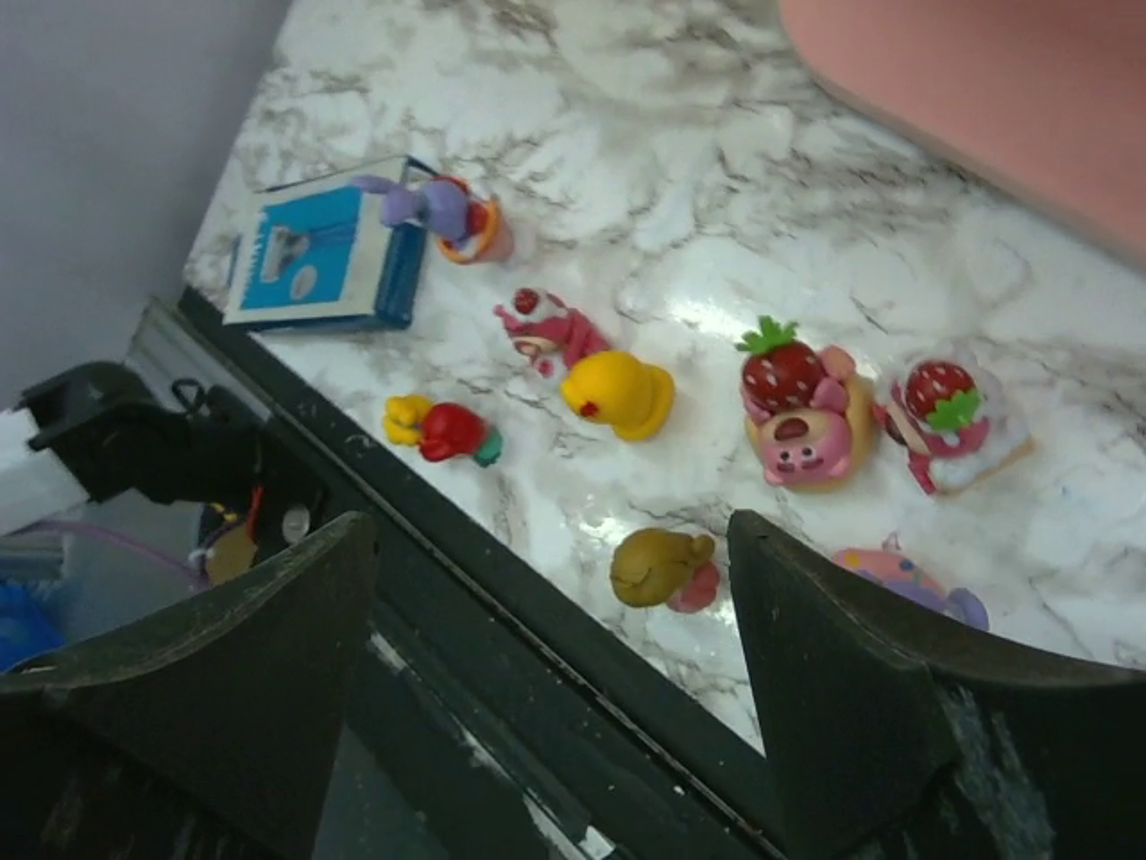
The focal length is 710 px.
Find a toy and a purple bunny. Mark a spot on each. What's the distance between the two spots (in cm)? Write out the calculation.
Toy: at (622, 393), depth ≈ 32.3 cm
Purple bunny: at (436, 205), depth ≈ 37.7 cm
Offset across the image ≈ 14.2 cm
Depth offset = 37.7 - 32.3 = 5.4 cm
Straight-line distance = √(offset across the image² + depth offset²) = √(14.2² + 5.4²) = 15.2 cm
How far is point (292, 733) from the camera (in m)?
0.104
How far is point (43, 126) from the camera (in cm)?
60.2
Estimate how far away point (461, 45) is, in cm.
50.6
